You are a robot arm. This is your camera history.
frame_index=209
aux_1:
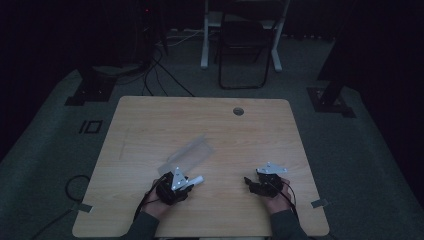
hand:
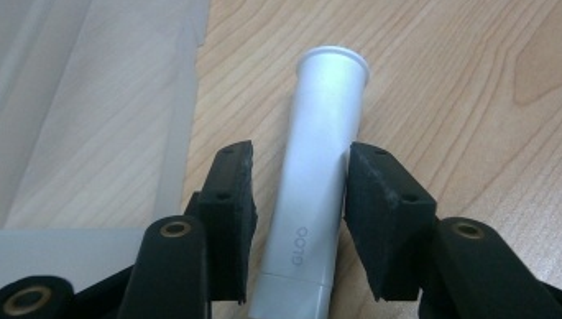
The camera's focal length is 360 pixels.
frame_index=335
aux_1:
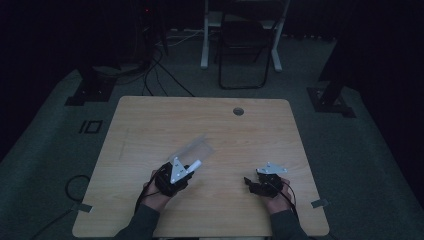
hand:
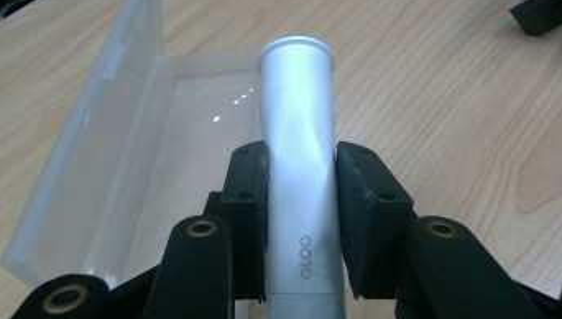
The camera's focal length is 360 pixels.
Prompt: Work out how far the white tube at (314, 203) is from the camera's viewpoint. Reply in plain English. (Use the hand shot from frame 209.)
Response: The white tube at (314, 203) appears at a camera distance of 0.103m.

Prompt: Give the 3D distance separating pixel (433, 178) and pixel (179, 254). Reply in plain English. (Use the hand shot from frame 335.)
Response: In the real scene, pixel (433, 178) and pixel (179, 254) are separated by 0.154m, point to point.

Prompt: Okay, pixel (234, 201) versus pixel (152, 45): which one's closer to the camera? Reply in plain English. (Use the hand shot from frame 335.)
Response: Pixel (234, 201) and pixel (152, 45) differ in depth, and the closer of them is pixel (234, 201).

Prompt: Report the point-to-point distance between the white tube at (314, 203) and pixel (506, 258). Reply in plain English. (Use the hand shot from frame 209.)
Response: A string stretched from the white tube at (314, 203) to pixel (506, 258) would measure 0.051m.

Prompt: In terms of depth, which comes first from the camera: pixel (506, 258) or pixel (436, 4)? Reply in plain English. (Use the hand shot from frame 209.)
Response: Of pixel (506, 258) and pixel (436, 4), nearest the camera position is pixel (506, 258).

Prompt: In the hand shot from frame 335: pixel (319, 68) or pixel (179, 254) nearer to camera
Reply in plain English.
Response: Of pixel (319, 68) and pixel (179, 254), nearest the camera position is pixel (179, 254).

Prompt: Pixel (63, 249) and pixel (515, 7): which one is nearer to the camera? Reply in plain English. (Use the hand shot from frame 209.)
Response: Comparing pixel (63, 249) with pixel (515, 7), the nearer to the camera is pixel (63, 249).

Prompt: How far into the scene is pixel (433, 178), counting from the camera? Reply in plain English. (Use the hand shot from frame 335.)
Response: Seen from the camera, pixel (433, 178) lies at a depth of 0.184m.

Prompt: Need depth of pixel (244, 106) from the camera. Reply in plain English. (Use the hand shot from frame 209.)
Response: Seen from the camera, pixel (244, 106) lies at a depth of 0.148m.

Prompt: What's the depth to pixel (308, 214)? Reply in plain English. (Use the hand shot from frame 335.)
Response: The picture puts pixel (308, 214) at a depth of 0.087m.

